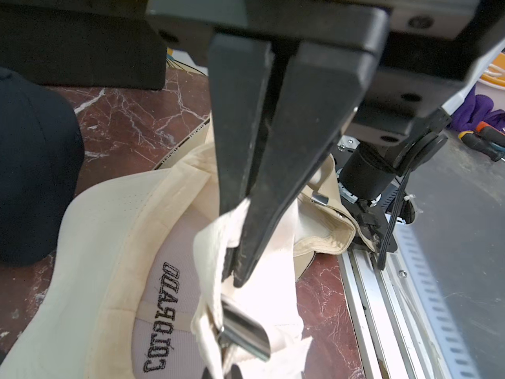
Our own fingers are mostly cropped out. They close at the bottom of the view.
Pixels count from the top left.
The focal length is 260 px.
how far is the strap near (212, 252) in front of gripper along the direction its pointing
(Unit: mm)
Roughly 10 millimeters ahead of the tips.

